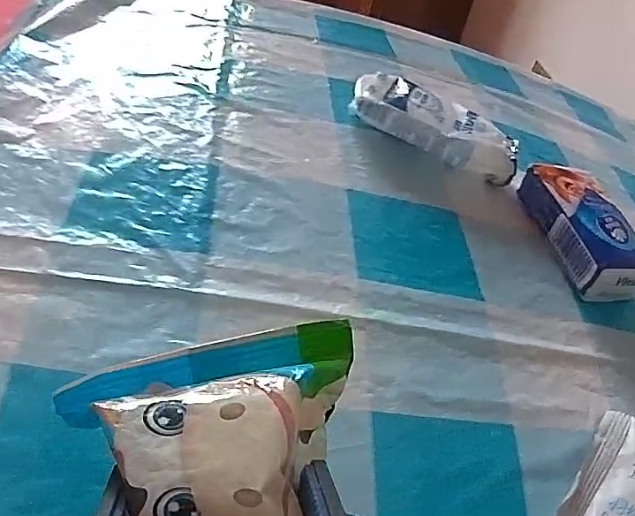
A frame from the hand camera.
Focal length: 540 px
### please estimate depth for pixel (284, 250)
8.1 inches.

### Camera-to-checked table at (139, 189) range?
8.2 inches.

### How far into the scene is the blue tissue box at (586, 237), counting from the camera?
9.3 inches.

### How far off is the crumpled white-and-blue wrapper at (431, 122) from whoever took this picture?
10.5 inches.

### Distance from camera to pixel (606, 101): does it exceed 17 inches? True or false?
True.

